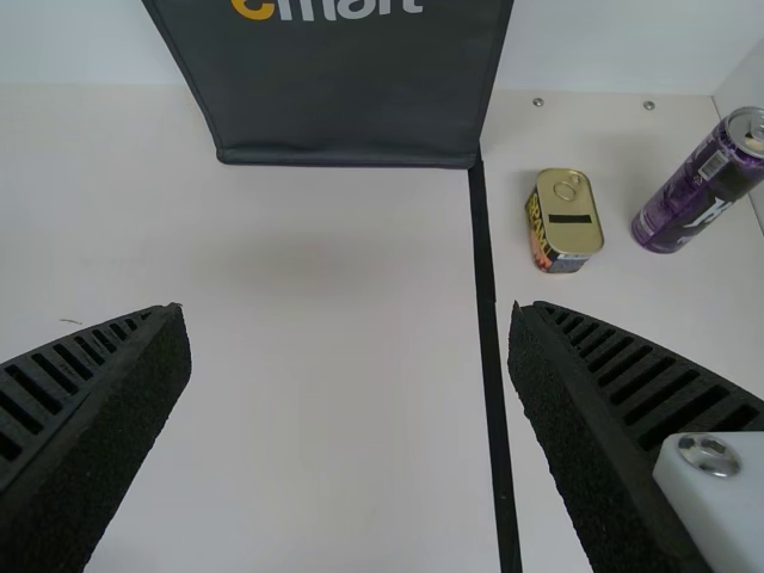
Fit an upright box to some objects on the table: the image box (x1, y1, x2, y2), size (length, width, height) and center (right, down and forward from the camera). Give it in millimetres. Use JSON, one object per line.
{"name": "rectangular gold tin can", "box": [525, 168, 604, 273], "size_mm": [105, 61, 49], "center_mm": [184, -63, 487]}

